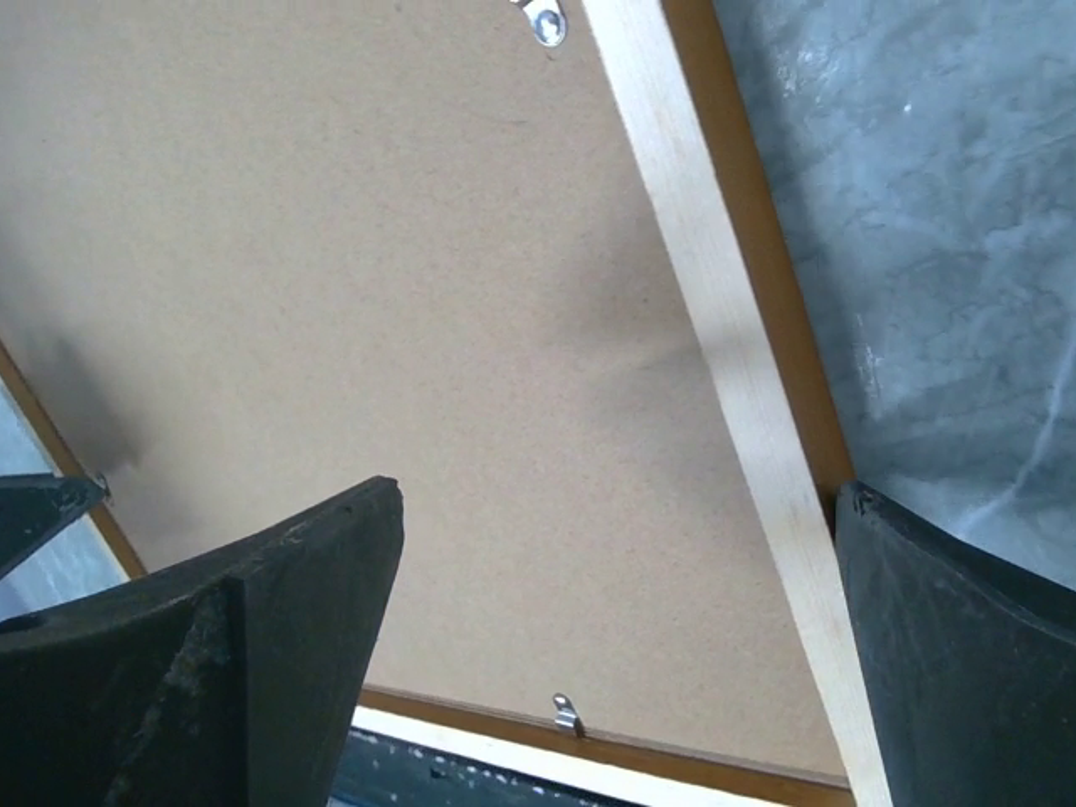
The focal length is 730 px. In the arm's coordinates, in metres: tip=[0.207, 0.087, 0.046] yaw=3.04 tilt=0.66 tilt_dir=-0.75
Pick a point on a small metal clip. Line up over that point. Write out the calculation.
Small metal clip: pixel (567, 718)
Going straight down, the gripper lands at: (680, 433)
Error right in the image ~ -0.042 m
Error up in the image ~ -0.125 m
Image right, in the arm's axes = (cos(yaw), sin(yaw)) = (cos(3.04), sin(3.04)) = (-0.995, 0.101)
Image up, in the arm's axes = (-sin(yaw), cos(yaw)) = (-0.101, -0.995)
Move = error right * image right + error up * image up = -0.042 * (-0.995, 0.101) + (-0.125) * (-0.101, -0.995) = (0.054, 0.120) m
Target = tip + move = (0.207, 0.087) + (0.054, 0.120) = (0.261, 0.207) m
Distance to move = sqrt(0.054**2 + 0.120**2) = 0.132 m
Already lined up (within 0.02 m)? 0.132 >= 0.02, so no
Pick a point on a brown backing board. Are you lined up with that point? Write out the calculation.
Brown backing board: pixel (295, 219)
Going straight down, the gripper lands at: (680, 433)
Error right in the image ~ -0.129 m
Error up in the image ~ 0.034 m
Image right, in the arm's axes = (cos(yaw), sin(yaw)) = (cos(3.04), sin(3.04)) = (-0.995, 0.101)
Image up, in the arm's axes = (-sin(yaw), cos(yaw)) = (-0.101, -0.995)
Move = error right * image right + error up * image up = -0.129 * (-0.995, 0.101) + 0.034 * (-0.101, -0.995) = (0.125, -0.047) m
Target = tip + move = (0.207, 0.087) + (0.125, -0.047) = (0.332, 0.040) m
Distance to move = sqrt(0.125**2 + (-0.047)**2) = 0.134 m
Lined up (within 0.02 m)? 0.134 >= 0.02, so no
